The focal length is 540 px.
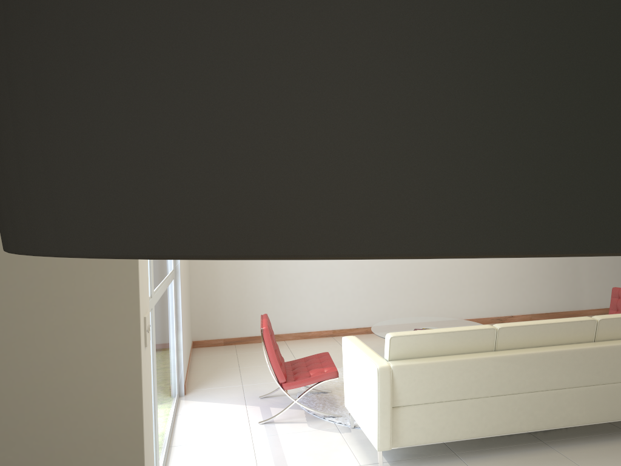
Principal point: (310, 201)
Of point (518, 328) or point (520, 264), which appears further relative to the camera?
point (520, 264)

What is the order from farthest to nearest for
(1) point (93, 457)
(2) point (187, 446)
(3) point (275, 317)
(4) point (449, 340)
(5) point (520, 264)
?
1. (5) point (520, 264)
2. (3) point (275, 317)
3. (2) point (187, 446)
4. (4) point (449, 340)
5. (1) point (93, 457)

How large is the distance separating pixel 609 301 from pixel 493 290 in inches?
79.9

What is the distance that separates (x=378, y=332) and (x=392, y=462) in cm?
236

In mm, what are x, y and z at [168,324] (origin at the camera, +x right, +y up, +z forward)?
(-1228, -1066, 4654)

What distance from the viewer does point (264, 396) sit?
5.21 meters

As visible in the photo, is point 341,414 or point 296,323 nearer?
point 341,414

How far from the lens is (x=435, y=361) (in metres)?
3.57

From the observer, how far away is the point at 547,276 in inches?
333

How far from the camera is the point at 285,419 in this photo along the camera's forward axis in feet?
15.2

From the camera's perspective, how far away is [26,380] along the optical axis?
1.72m

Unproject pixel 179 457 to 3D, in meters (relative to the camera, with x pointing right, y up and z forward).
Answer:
(-0.97, -1.89, 3.97)

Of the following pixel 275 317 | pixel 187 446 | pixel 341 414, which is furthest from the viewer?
pixel 275 317

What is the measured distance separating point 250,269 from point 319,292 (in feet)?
3.50

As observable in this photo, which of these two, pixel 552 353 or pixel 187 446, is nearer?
pixel 552 353

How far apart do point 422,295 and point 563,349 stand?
436 cm

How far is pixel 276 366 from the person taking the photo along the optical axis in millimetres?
4577

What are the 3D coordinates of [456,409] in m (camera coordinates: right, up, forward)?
(0.99, -1.41, 3.65)

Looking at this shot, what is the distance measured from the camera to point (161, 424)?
375cm

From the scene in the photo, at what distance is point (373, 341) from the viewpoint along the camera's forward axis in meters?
7.37

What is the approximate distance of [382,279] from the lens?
798 cm

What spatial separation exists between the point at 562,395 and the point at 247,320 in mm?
4662

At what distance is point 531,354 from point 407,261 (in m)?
4.36
